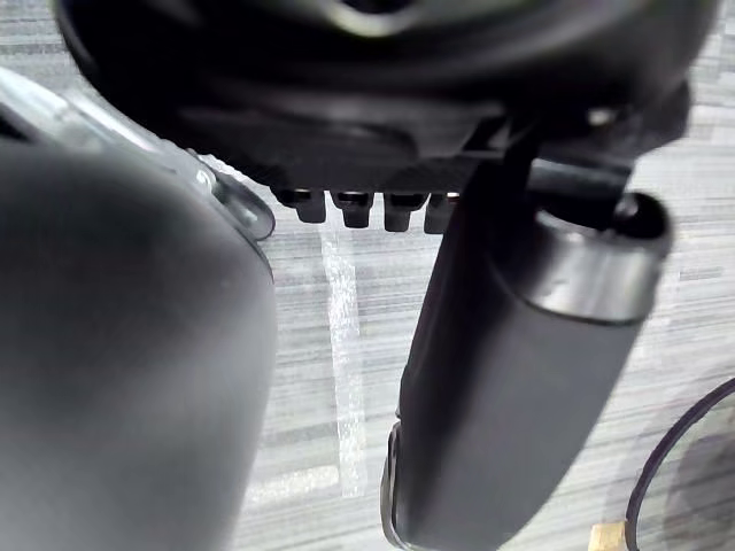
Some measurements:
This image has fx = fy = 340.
Can you tell me which is farther away, the spot at pixel (241,150) or the spot at pixel (308,434)?
spot at pixel (308,434)
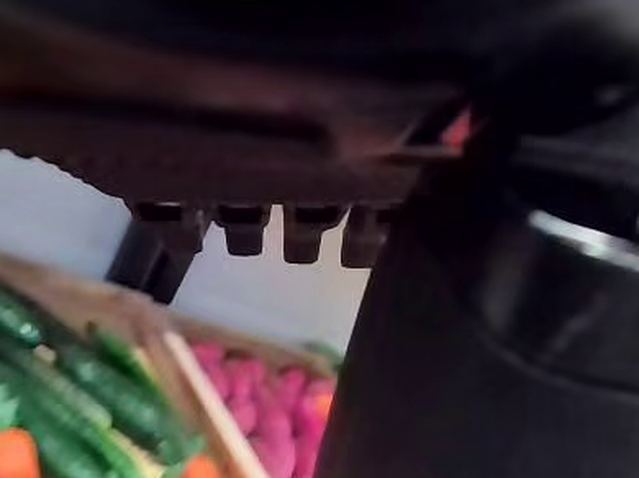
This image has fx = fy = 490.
Can you tell me which is farther away, the spot at pixel (117,387) or the spot at pixel (539,41)?
spot at pixel (117,387)
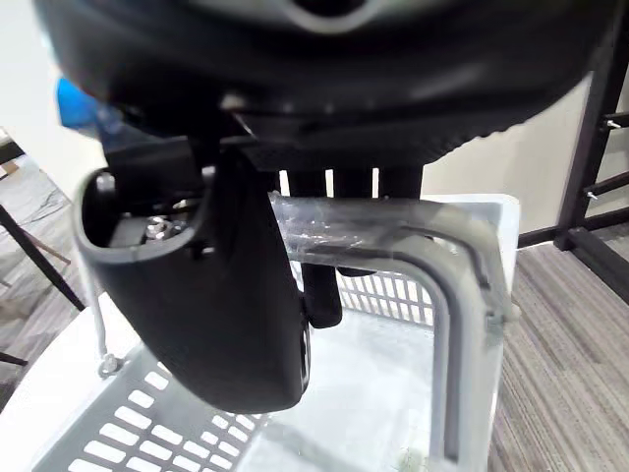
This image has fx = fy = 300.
Can you tell me which is farther away, the spot at pixel (306,25) or the spot at pixel (473,427)?
spot at pixel (473,427)
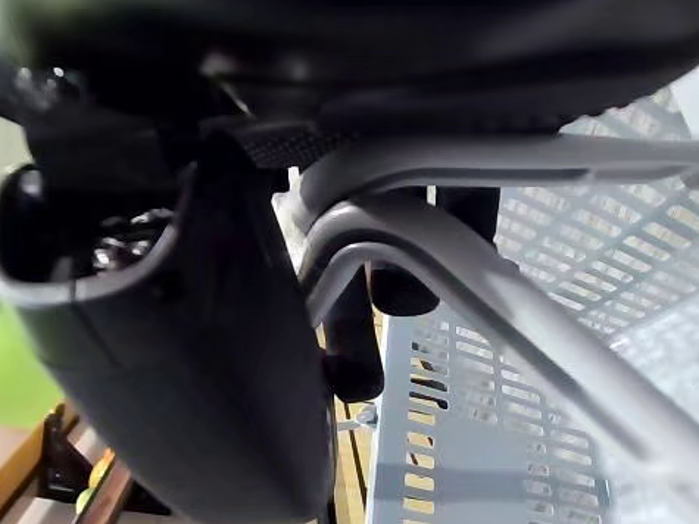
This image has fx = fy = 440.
Can you tell me which is farther away, the spot at pixel (311,271) or the spot at pixel (183,439)?
spot at pixel (311,271)
